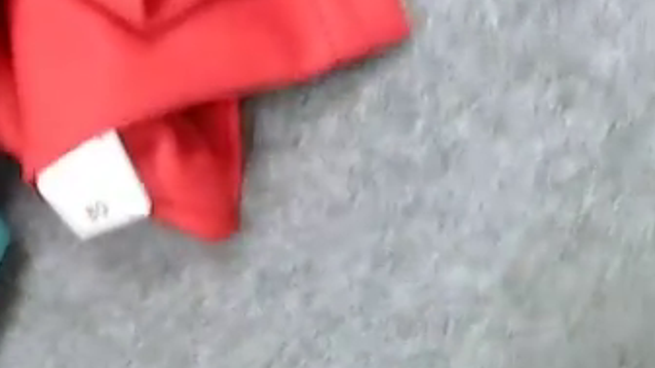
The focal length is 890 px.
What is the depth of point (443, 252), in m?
0.191
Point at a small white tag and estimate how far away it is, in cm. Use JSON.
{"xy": [94, 189], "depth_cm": 15.8}
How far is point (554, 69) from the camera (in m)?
0.189
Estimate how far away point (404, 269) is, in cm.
19.1
